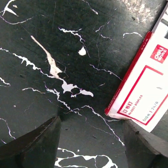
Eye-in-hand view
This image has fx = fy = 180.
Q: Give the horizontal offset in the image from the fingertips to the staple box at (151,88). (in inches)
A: 1.7 inches to the right
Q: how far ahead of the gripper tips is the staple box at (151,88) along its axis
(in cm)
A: Approx. 0.6 centimetres
